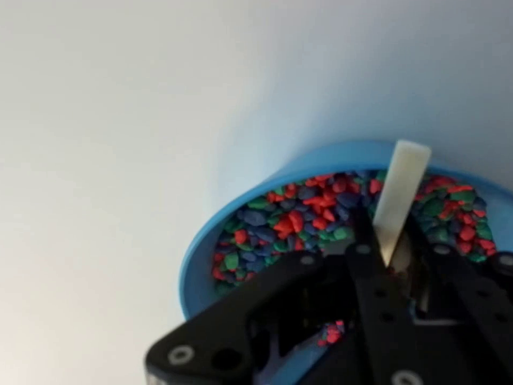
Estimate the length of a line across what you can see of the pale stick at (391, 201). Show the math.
True size ≈ 1.2 cm
Opposite edges: (378, 197), (410, 207)
Apparent size = √((410 − 378)² + (207 − 197)²) = 34 px
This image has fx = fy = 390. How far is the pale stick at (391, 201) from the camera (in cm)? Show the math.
Distance from the camera = focal length × true size ÷ apparent size = 390 × 1.2 ÷ 34 = 13.8 cm
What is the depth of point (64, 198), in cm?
23.7
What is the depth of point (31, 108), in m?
0.20
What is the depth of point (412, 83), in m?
0.18
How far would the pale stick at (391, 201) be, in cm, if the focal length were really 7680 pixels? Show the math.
Distance from the camera = focal length × true size ÷ apparent size = 7680 × 1.2 ÷ 34 = 271.1 cm
